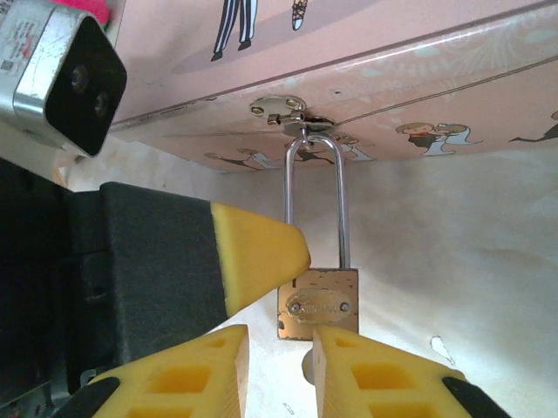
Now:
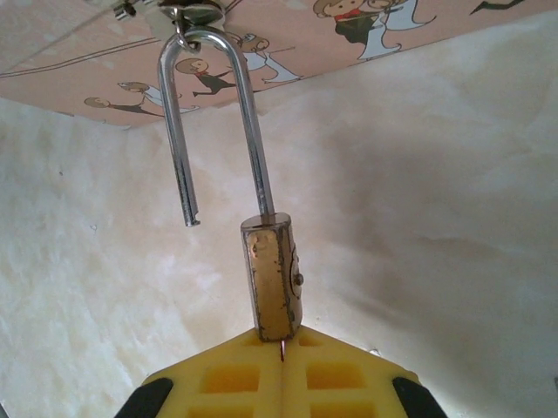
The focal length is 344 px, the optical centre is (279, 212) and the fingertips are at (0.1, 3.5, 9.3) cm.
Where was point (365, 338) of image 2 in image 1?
[430, 326]
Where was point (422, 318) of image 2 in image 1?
[481, 310]
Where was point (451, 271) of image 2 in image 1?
[506, 274]
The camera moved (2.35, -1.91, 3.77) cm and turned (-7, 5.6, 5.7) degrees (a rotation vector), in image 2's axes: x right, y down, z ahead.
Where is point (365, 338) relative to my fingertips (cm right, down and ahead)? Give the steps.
Same point in image 1: (430, 326)
Lens distortion: small
With the camera's turn undone = (430, 326) rotated by (7, -5.6, -5.7) degrees = (396, 265)
Parallax in y = 265 - 338 = -73 px
Pixels from centre = 265 - 212 = 53 px
Depth = (focal length * move down - pixels from centre * move ahead) / parallax = (344 * (-1.91) - 53 * 3.77) / (-73) = (-657.04 - 199.81) / (-73) = -856.85 / (-73) = 11.7 cm
Right of the camera = (x - centre x) * depth / focal length = (365 - 279) * 11.7 / 344 = 2.9 cm
Down from the camera = (y - centre y) * depth / focal length = (338 - 212) * 11.7 / 344 = 4.3 cm
Offset = (right, down, depth) - fingertips = (2.9, 4.3, 11.7) - (0.1, 3.5, 9.3) = (2.8, 0.8, 2.4) cm
Between the fingers? no
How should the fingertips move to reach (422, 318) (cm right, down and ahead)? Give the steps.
Same point in image 1: (481, 310)
Lens distortion: small
With the camera's turn undone = (481, 310) rotated by (7, -5.6, -5.7) degrees = (440, 245)
Parallax in y = 245 - 318 = -73 px
Pixels from centre = 245 - 212 = 33 px
Depth = (focal length * move down - pixels from centre * move ahead) / parallax = (344 * (-1.91) - 33 * 3.77) / (-73) = (-657.04 - 124.41) / (-73) = -781.45 / (-73) = 10.7 cm
Right of the camera = (x - centre x) * depth / focal length = (422 - 279) * 10.7 / 344 = 4.4 cm
Down from the camera = (y - centre y) * depth / focal length = (318 - 212) * 10.7 / 344 = 3.3 cm
Offset = (right, down, depth) - fingertips = (4.4, 3.3, 10.7) - (0.1, 3.5, 9.3) = (4.3, -0.2, 1.4) cm
Between the fingers? maybe
